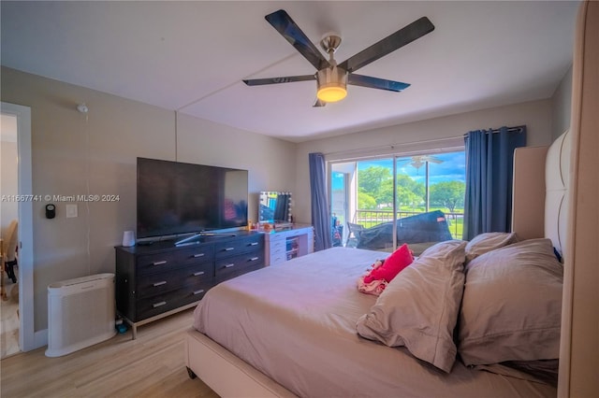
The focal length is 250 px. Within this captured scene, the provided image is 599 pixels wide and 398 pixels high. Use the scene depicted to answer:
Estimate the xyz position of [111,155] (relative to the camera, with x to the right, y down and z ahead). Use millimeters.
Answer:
(-2021, -469, 2646)

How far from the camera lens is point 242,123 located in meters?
3.68

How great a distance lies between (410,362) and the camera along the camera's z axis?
0.99 metres

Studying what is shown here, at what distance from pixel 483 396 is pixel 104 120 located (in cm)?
354

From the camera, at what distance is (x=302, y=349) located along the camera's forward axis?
1175 millimetres

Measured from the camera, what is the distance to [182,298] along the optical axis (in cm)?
267

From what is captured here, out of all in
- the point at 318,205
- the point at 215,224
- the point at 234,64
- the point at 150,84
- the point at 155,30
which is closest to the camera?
the point at 155,30

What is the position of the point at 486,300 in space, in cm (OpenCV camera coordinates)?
(75, 41, 98)

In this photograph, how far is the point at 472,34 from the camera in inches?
65.6

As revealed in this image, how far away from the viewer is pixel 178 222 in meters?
2.91

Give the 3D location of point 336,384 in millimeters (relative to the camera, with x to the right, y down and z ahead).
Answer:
(159, 800, 1059)

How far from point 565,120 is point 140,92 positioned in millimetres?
4073

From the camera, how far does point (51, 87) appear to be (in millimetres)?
2291

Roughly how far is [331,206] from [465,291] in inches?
144

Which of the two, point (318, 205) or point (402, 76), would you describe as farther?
point (318, 205)

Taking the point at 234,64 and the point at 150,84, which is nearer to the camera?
the point at 234,64

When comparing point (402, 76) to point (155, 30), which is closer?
point (155, 30)

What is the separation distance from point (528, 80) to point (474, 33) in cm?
119

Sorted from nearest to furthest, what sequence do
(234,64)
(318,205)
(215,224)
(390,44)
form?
(390,44) → (234,64) → (215,224) → (318,205)

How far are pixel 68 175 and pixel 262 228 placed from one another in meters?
2.35

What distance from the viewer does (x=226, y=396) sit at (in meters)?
1.49

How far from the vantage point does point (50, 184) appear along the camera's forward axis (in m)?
2.29

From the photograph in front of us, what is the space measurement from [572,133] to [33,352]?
3.63 metres
